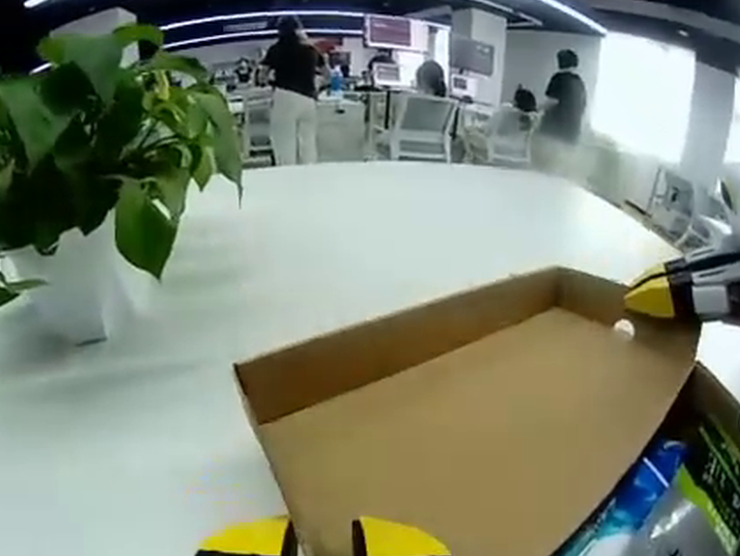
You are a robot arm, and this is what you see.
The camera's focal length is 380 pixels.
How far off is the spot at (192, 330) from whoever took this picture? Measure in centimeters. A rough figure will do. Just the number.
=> 32
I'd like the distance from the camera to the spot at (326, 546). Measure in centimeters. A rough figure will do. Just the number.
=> 11
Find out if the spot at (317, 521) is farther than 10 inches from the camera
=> No.
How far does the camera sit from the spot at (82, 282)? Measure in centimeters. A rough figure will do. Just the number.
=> 26
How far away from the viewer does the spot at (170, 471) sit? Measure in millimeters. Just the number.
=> 195
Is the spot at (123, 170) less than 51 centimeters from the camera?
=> Yes.
